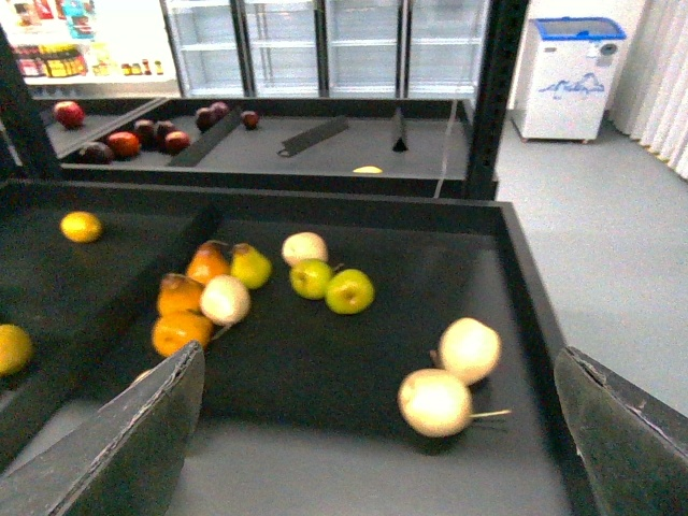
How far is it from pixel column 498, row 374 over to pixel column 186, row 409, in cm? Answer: ~59.2 cm
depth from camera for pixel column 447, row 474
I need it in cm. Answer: ~49.0 cm
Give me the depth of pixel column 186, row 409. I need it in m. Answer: ~0.088 m
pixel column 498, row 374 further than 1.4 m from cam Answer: no
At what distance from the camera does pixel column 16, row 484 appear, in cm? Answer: ~6.0 cm
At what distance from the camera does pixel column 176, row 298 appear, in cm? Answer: ~70.5 cm
